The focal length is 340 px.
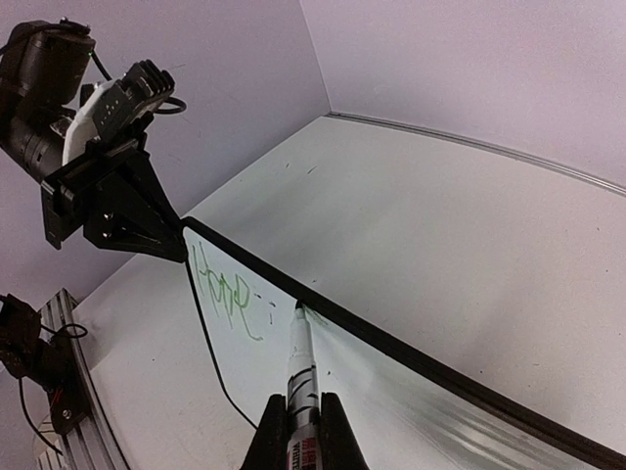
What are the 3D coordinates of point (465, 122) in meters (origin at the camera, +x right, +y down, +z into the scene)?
(0.302, -0.215, 0.566)

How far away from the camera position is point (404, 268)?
0.401 meters

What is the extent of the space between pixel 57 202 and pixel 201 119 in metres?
0.476

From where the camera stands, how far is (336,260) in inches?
17.40

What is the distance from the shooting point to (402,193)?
0.501m

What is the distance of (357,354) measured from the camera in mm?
126

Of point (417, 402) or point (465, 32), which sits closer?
point (417, 402)

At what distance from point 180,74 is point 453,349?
1.987 feet

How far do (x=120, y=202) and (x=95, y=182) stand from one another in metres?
0.022

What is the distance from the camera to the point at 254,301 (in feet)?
0.573

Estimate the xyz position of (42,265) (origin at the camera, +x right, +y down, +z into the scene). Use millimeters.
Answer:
(-480, 54, 484)

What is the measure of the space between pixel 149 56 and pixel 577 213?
726 mm

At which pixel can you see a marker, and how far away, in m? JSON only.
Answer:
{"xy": [301, 357], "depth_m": 0.109}

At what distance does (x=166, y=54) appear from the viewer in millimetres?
508

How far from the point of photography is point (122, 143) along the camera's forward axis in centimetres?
22.4

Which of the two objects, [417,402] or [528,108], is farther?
[528,108]

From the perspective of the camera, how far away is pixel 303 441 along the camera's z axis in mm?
75

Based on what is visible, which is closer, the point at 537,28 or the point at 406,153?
the point at 537,28
